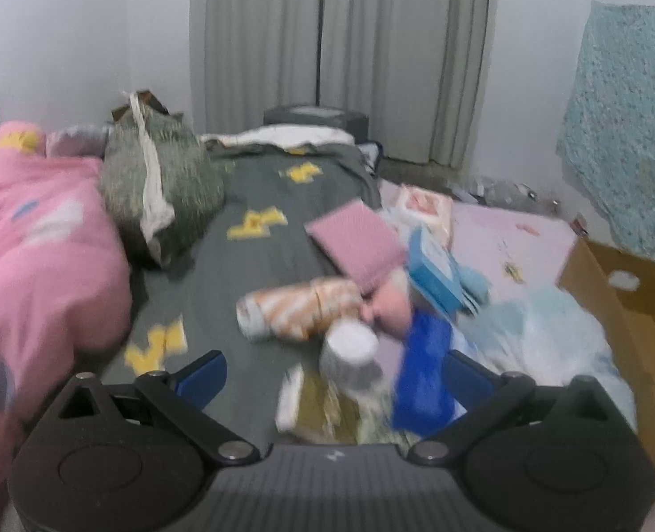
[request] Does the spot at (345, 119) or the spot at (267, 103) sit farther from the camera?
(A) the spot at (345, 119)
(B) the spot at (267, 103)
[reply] (B)
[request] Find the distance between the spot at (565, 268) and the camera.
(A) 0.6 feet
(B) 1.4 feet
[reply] (B)
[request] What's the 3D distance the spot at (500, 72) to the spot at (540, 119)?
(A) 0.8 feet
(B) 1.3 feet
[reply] (B)
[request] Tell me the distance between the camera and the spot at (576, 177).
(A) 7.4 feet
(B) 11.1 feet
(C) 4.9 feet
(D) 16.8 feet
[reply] (C)
